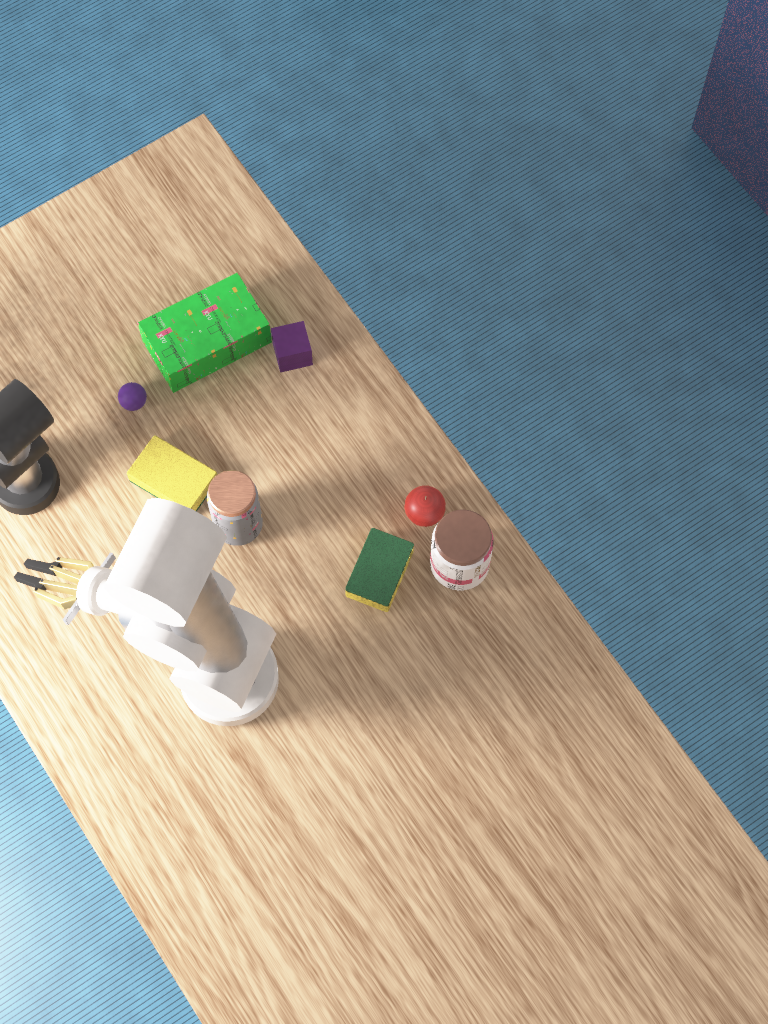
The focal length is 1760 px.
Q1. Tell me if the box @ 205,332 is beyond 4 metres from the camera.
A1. no

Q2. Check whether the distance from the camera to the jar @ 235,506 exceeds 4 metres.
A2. no

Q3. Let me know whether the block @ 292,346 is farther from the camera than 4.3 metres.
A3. no

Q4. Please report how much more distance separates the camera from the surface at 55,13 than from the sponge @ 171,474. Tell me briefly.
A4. About 1.29 metres.

